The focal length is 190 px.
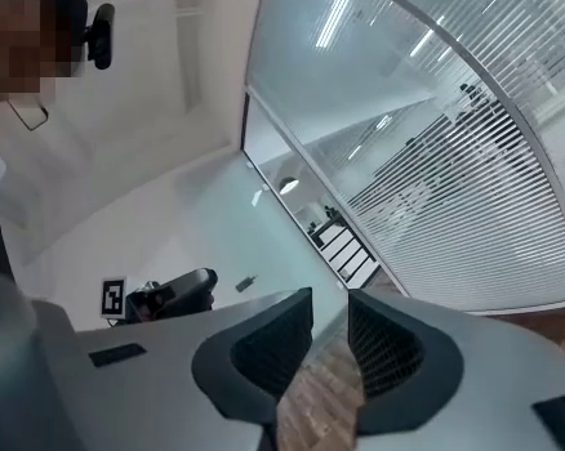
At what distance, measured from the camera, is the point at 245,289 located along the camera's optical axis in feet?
6.06

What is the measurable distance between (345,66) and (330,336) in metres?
2.21

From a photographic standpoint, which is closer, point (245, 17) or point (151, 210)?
point (245, 17)

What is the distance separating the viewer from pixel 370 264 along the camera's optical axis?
100.86 inches

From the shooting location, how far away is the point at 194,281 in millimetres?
276

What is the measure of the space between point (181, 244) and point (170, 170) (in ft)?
2.65

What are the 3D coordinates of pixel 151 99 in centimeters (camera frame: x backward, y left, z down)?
(-185.4, 160.7, -136.5)

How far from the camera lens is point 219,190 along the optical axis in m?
2.02

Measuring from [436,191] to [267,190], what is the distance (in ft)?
5.58

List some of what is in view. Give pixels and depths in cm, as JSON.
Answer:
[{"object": "blinds", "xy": [490, 202], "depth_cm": 46.3}]

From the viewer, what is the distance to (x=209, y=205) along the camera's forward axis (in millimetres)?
1965

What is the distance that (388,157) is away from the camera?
748 mm

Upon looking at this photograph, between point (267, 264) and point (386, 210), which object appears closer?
point (386, 210)

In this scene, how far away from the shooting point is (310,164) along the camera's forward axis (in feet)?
4.12

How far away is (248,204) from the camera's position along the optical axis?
203.7 cm

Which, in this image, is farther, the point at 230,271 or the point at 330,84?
the point at 230,271

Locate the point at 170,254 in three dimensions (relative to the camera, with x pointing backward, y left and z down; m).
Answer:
(-1.810, 1.054, 0.292)

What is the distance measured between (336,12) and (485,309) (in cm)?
166.8
